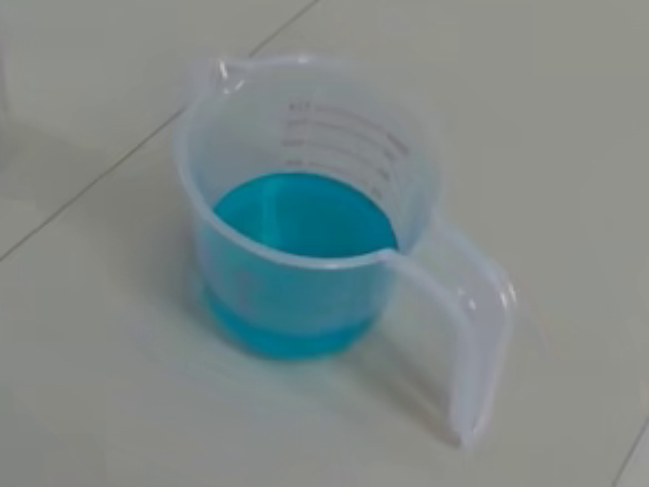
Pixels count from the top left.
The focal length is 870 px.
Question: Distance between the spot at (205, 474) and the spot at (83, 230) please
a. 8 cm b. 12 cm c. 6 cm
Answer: b

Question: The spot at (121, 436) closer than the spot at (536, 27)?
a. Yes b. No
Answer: a

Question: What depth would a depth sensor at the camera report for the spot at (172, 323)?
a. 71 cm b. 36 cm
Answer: b

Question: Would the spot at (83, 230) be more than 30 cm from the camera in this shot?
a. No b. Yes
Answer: b

